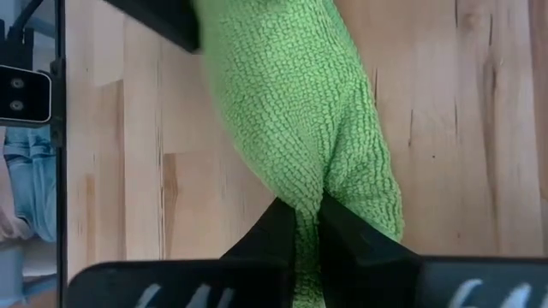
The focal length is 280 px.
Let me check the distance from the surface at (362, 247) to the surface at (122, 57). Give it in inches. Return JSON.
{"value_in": 8.2}
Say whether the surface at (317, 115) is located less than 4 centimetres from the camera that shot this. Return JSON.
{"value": false}
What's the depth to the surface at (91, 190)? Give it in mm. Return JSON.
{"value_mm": 217}
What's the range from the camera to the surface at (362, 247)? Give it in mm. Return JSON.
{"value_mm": 62}
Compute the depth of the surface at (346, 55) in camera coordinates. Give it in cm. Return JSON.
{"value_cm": 10.3}
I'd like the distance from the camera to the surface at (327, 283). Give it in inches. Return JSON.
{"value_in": 3.0}
